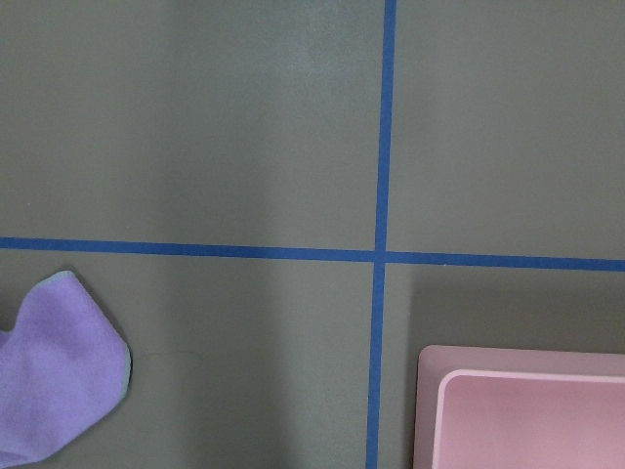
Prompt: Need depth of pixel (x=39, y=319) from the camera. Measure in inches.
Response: 15.2

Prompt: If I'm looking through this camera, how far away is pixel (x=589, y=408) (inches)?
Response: 15.3

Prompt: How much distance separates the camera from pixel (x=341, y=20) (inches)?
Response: 15.6

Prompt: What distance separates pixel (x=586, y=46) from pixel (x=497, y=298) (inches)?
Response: 9.2

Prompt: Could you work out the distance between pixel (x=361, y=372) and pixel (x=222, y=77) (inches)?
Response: 11.3

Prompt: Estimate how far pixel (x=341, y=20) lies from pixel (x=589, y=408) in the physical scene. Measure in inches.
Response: 15.8

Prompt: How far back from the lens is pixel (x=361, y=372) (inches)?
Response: 15.6

